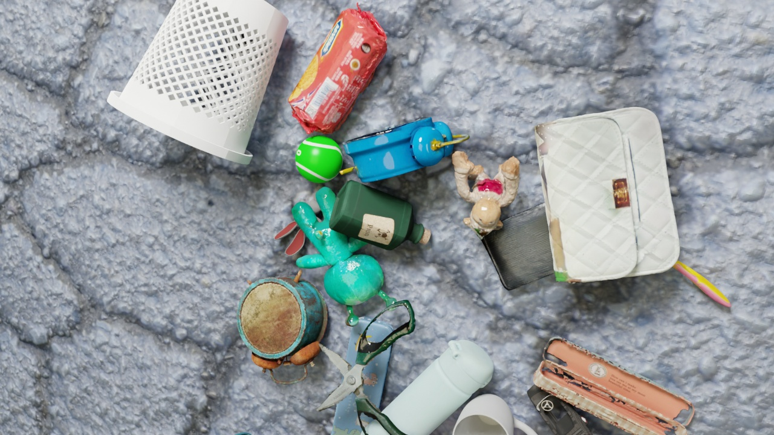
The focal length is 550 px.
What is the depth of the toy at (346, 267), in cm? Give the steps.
Opposite edges: (317, 190), (390, 305)
Actual size ~ 18.7 cm
Size in the image = sqrt((390 - 317)**2 + (305 - 190)**2) = 136 px
Distance = focal length * actual size / size in the image = 550 * 18.7 / 136 = 75.6 cm
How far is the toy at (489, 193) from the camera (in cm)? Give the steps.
Opposite edges: (457, 151), (482, 236)
Actual size ~ 11.1 cm
Size in the image = sqrt((482 - 457)**2 + (236 - 151)**2) = 89 px
Distance = focal length * actual size / size in the image = 550 * 11.1 / 89 = 68.6 cm
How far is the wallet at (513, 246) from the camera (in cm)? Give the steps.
Opposite edges: (481, 241), (546, 215)
Actual size ~ 8.8 cm
Size in the image = sqrt((546 - 481)**2 + (241 - 215)**2) = 70 px
Distance = focal length * actual size / size in the image = 550 * 8.8 / 70 = 69.1 cm
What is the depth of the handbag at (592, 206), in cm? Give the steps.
Opposite edges: (596, 113), (619, 278)
Actual size ~ 19.2 cm
Size in the image = sqrt((619 - 596)**2 + (278 - 113)**2) = 167 px
Distance = focal length * actual size / size in the image = 550 * 19.2 / 167 = 63.2 cm
